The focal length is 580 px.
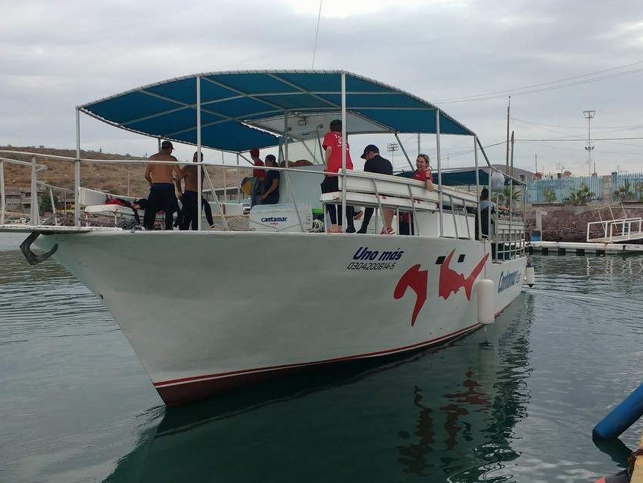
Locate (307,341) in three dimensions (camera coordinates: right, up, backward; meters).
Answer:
(-0.18, -1.31, -7.64)

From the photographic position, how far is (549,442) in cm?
606

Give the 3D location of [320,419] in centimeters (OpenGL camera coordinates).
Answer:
(-1, -206, -669)

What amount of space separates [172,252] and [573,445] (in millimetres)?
4715

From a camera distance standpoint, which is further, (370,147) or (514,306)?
(514,306)

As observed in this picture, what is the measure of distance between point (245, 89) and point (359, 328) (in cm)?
372

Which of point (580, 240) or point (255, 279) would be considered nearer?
point (255, 279)

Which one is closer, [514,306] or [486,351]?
[486,351]

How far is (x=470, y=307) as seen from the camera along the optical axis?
11.2 meters

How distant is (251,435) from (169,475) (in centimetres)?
106

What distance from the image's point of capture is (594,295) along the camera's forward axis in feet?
54.2

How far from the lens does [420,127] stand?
10699mm

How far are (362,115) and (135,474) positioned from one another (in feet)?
22.3

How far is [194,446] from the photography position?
605cm

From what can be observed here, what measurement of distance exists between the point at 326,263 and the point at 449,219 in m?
3.75

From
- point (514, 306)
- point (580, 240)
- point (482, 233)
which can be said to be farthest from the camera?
point (580, 240)

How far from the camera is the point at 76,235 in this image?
6.37 m

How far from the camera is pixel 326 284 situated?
7.44 meters

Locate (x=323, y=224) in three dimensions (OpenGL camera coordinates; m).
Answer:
(0.03, 0.24, -8.11)

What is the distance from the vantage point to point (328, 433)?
6.30 meters

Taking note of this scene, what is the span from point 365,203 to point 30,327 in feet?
28.5

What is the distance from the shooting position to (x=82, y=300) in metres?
16.7

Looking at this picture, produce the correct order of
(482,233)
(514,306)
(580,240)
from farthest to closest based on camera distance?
(580,240) > (514,306) > (482,233)
